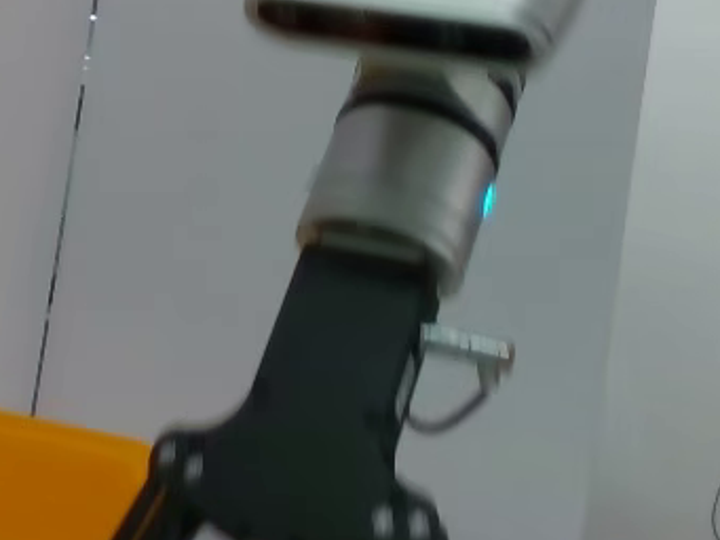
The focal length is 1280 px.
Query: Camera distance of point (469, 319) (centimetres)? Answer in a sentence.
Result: I'd estimate 87.4 cm.
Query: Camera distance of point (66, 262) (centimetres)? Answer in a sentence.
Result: I'd estimate 92.2 cm.
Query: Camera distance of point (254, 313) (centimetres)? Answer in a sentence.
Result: I'd estimate 90.0 cm.
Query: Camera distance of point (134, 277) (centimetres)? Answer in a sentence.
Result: I'd estimate 91.5 cm.
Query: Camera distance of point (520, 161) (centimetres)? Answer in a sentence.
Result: I'd estimate 87.0 cm.
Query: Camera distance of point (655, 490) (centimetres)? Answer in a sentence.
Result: I'd estimate 216.0 cm.
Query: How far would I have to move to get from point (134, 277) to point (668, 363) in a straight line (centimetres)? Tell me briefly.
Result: About 141.2 cm apart.
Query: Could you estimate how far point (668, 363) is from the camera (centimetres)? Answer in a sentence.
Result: The depth is 215.4 cm.
